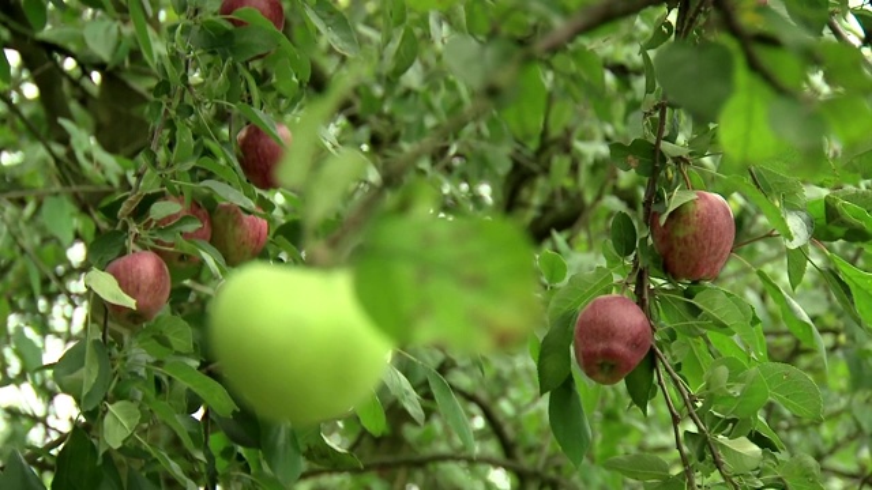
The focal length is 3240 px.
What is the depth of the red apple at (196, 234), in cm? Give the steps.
Opposite edges: (182, 197), (182, 263)
Actual span: about 5.3 cm
Span in the image = 263 - 197 = 66 px
Depth = focal length * actual span / span in the image = 3240 * 5.3 / 66 = 260.2 cm
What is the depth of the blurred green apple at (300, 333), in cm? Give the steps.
Opposite edges: (210, 346), (394, 346)
Actual span: about 10.0 cm
Span in the image = 394 - 210 = 184 px
Depth = focal length * actual span / span in the image = 3240 * 10.0 / 184 = 176.1 cm
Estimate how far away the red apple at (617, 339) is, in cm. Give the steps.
Opposite edges: (611, 294), (611, 385)
Actual span: about 6.8 cm
Span in the image = 385 - 294 = 91 px
Depth = focal length * actual span / span in the image = 3240 * 6.8 / 91 = 242.1 cm
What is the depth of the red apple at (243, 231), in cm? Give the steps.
Opposite edges: (232, 203), (232, 266)
Actual span: about 5.1 cm
Span in the image = 266 - 203 = 63 px
Depth = focal length * actual span / span in the image = 3240 * 5.1 / 63 = 262.3 cm
